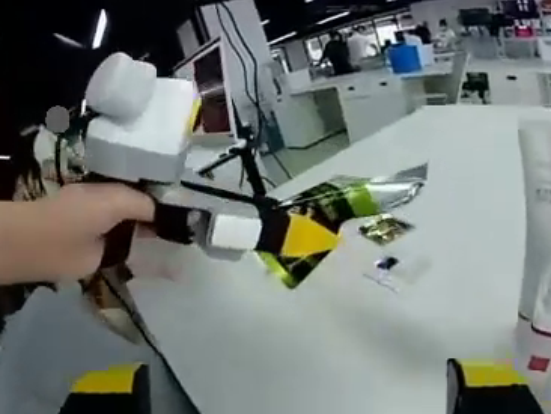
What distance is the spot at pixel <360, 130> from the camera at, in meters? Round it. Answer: Maybe 2.95 meters.
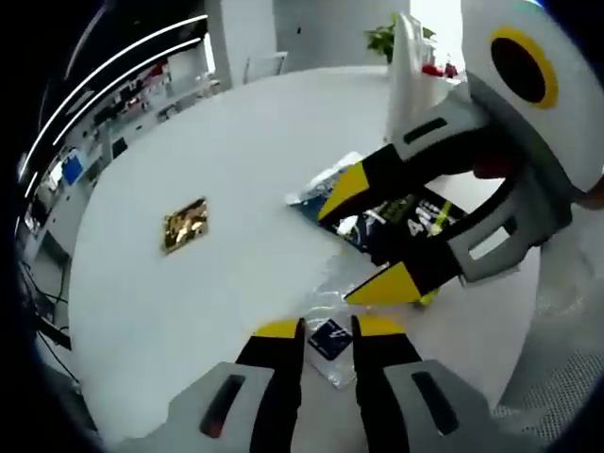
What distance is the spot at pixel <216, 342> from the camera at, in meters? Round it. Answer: Maybe 0.12 meters.
